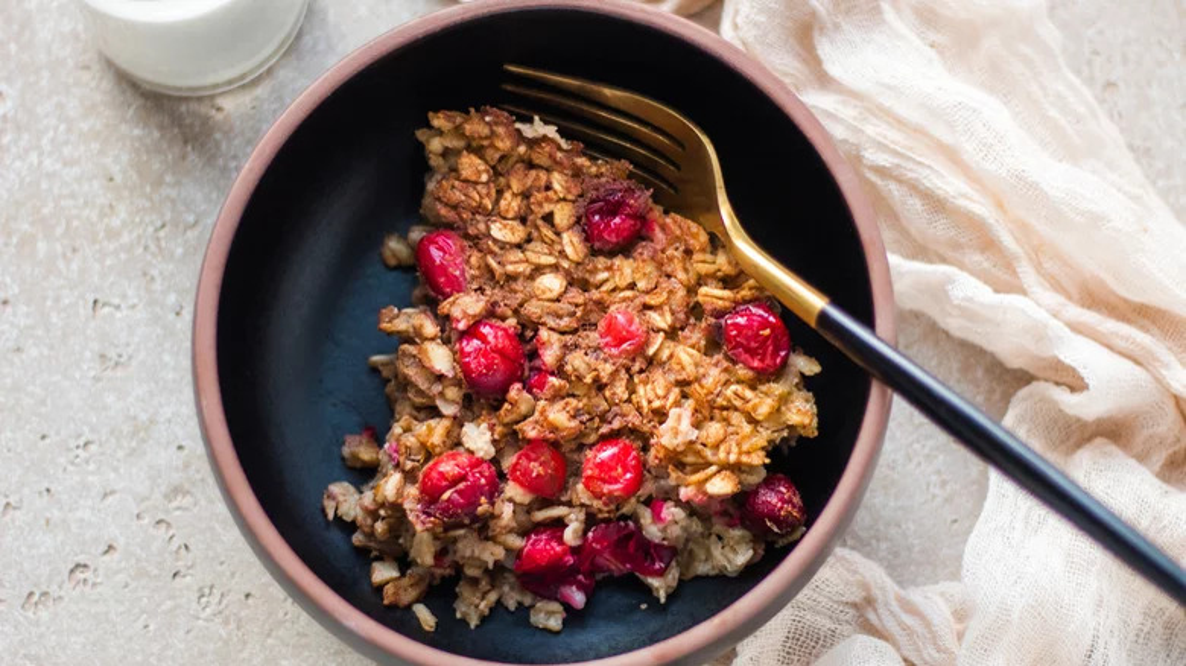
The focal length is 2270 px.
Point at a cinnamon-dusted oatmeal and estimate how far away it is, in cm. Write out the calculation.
Pixel: (569, 386)
Endpoints: (510, 117), (583, 605)
Size in the image = √((583 - 510)² + (605 - 117)²) = 493 px
True size ≈ 10.2 cm
Depth = focal length × true size / size in the image = 2270 × 10.2 / 493 = 47.0 cm
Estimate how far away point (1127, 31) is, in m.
0.53
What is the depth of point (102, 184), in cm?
51.3
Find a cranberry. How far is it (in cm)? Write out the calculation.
Pixel: (624, 551)
Endpoints: (581, 545), (674, 558)
Size in the image = √((674 - 581)² + (558 - 545)²) = 94 px
True size ≈ 1.9 cm
Depth = focal length × true size / size in the image = 2270 × 1.9 / 94 = 45.9 cm
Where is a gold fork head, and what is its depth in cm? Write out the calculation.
Pixel: (660, 163)
Endpoints: (505, 66), (824, 303)
Size in the image = √((824 - 505)² + (303 - 66)²) = 397 px
True size ≈ 8.5 cm
Depth = focal length × true size / size in the image = 2270 × 8.5 / 397 = 48.6 cm
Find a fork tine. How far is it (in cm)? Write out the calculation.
Pixel: (616, 101)
Endpoints: (504, 64), (698, 133)
Size in the image = √((698 - 504)² + (133 - 64)²) = 206 px
True size ≈ 4.4 cm
Depth = focal length × true size / size in the image = 2270 × 4.4 / 206 = 48.5 cm
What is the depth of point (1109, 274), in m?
0.51
